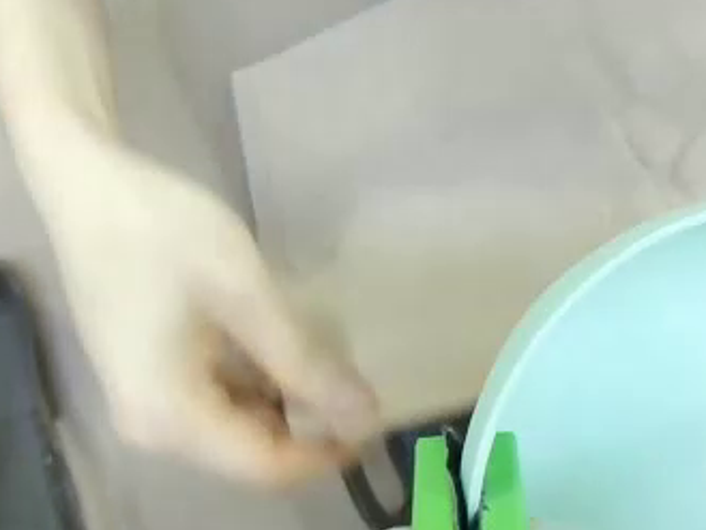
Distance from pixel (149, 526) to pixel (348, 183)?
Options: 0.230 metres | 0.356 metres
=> 0.230 metres
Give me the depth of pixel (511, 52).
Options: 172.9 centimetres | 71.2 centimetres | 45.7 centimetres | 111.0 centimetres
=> 45.7 centimetres
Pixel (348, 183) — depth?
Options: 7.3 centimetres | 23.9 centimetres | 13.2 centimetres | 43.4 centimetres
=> 43.4 centimetres
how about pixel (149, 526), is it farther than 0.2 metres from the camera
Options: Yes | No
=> Yes
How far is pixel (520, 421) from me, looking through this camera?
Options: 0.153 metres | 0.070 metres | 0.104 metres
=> 0.153 metres
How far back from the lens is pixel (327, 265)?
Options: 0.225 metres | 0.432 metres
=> 0.432 metres
